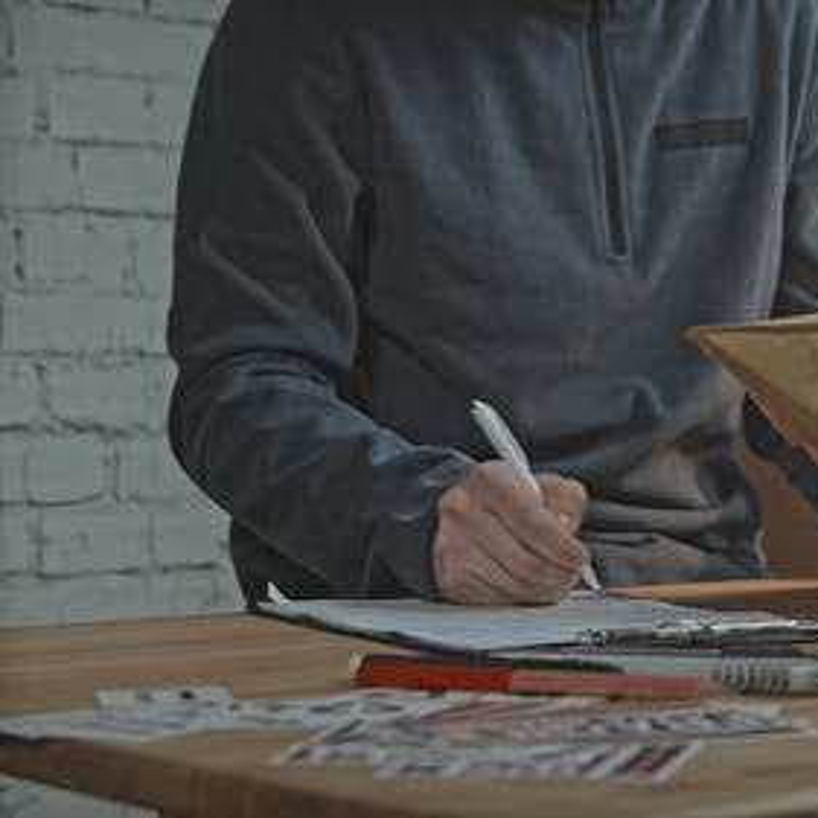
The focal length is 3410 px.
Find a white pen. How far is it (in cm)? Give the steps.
Location: (519, 464)
Opposite edges: (475, 403), (601, 589)
Apparent size = √((601 - 475)² + (589 - 403)²) = 225 px
True size ≈ 13.8 cm
Depth = focal length × true size / apparent size = 3410 × 13.8 / 225 = 209.1 cm
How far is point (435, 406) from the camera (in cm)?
235.0
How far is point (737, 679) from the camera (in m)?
1.649
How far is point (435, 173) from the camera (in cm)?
233.9
